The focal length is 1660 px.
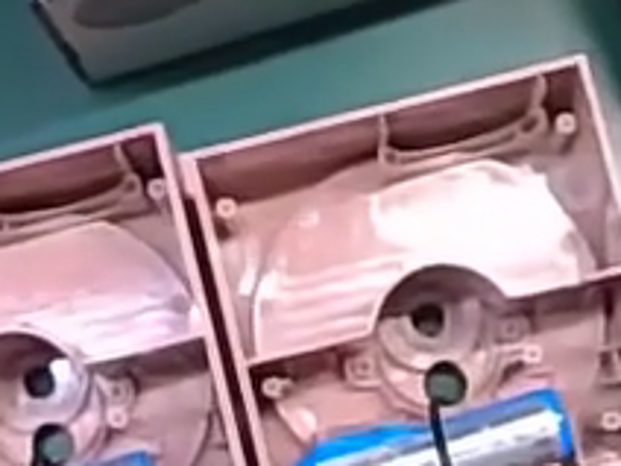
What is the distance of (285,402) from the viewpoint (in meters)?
0.43

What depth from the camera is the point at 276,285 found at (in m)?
0.43

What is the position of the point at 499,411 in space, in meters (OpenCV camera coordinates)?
(0.046, 0.044, 0.410)

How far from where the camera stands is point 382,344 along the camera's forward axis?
0.43 meters

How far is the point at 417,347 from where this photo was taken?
432mm

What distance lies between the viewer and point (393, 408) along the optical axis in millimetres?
427

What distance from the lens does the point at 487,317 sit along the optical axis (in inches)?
16.90

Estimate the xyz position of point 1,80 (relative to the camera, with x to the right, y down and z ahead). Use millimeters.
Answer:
(-104, -51, 559)

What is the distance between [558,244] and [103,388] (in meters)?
0.12

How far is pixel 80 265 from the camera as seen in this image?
437 mm

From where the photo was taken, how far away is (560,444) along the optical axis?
0.41m

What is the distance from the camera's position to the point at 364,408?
1.400 feet

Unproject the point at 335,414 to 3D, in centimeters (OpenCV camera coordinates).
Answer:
(0.6, 4.7, 42.6)

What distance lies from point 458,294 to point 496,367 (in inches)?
0.86
